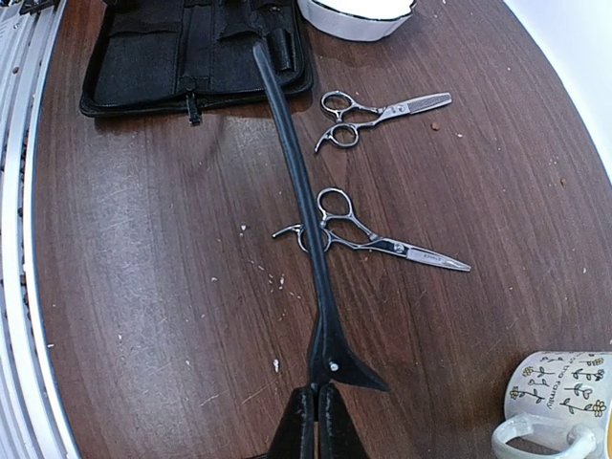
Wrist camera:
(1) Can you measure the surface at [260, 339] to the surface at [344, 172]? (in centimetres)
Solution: 14.8
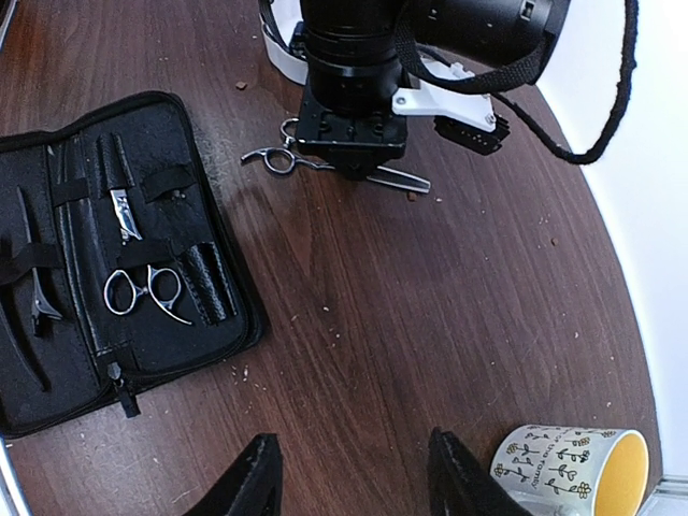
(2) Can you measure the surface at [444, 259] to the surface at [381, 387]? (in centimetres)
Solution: 12.5
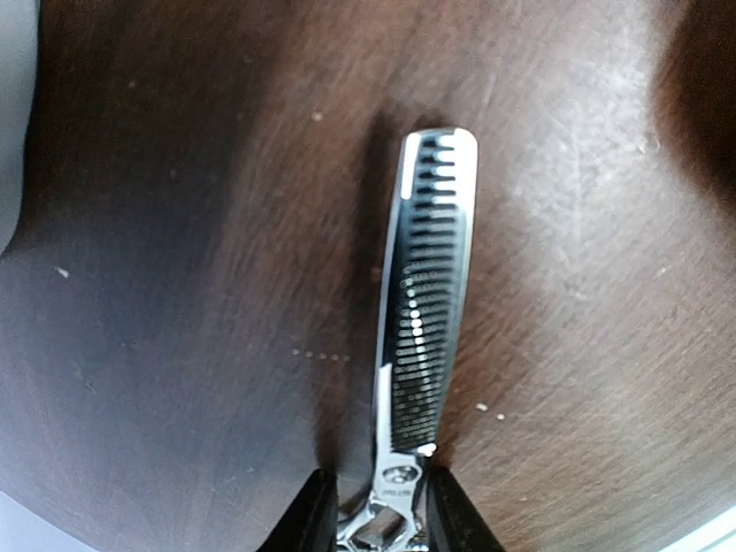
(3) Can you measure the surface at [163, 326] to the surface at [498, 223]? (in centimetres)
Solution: 6.5
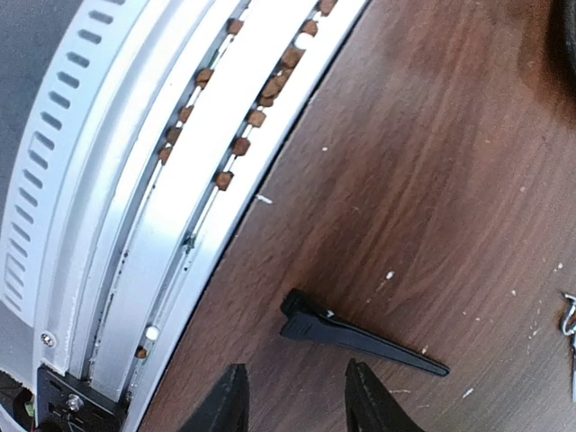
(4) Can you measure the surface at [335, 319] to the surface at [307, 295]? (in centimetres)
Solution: 1.8
